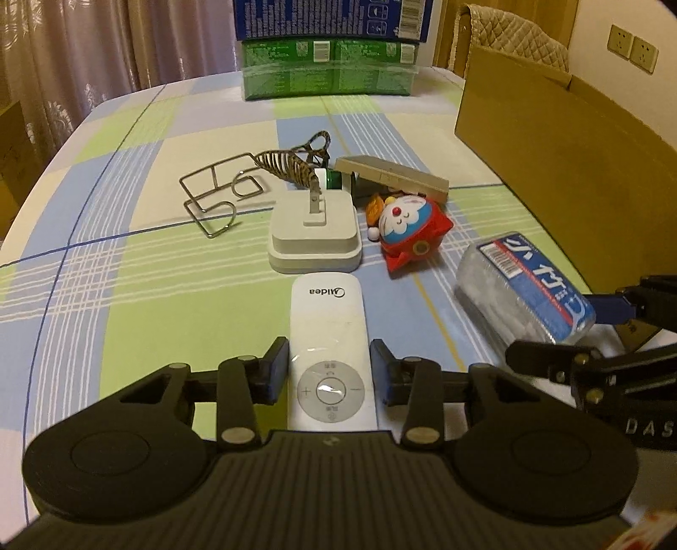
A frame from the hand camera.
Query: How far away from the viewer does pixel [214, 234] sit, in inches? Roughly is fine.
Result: 9 in
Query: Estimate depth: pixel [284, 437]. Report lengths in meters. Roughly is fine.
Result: 0.06 m
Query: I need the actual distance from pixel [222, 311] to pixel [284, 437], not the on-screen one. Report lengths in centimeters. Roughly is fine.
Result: 14 cm
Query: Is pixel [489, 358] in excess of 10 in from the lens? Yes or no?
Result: no
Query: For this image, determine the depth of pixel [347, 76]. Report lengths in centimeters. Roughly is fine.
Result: 40 cm
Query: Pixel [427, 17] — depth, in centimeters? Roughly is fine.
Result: 34 cm
